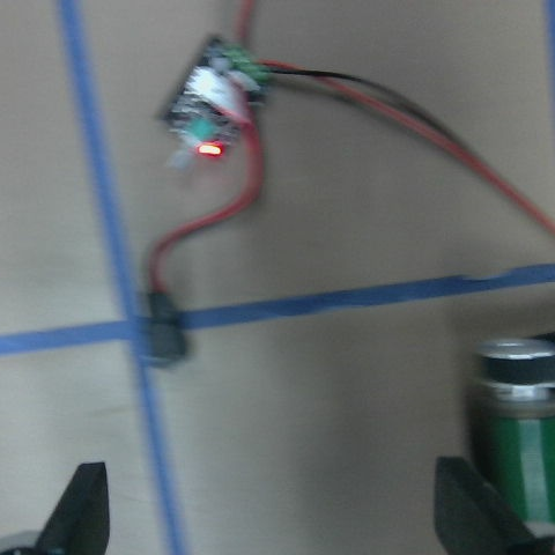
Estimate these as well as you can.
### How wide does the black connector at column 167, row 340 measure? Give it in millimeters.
18

